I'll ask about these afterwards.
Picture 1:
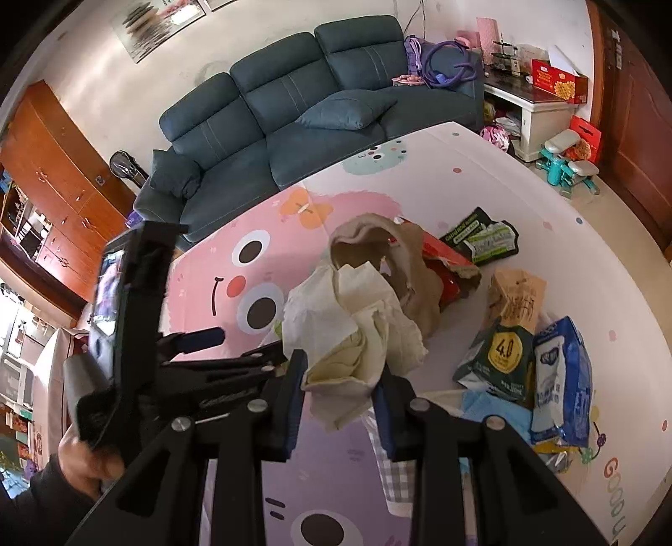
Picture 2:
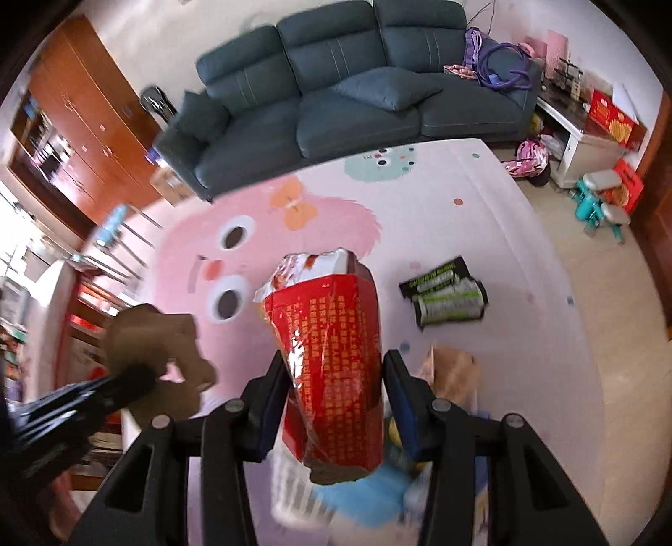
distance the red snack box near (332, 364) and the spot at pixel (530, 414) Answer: 22.0 cm.
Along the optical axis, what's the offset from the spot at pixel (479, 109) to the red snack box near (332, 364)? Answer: -75.0 cm.
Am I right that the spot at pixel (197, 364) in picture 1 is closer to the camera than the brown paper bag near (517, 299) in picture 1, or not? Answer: Yes.
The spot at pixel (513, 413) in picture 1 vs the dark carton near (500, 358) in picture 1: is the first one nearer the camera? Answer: Yes.
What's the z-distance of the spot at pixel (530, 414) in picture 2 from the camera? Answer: 16.9 cm.
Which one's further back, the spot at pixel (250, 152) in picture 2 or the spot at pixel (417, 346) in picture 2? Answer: The spot at pixel (250, 152) in picture 2.
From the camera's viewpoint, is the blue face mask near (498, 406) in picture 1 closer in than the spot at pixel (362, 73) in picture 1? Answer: Yes.
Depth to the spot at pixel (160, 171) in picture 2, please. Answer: 146.9 cm.
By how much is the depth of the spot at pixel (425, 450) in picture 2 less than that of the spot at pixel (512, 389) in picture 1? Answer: 7.4 cm.
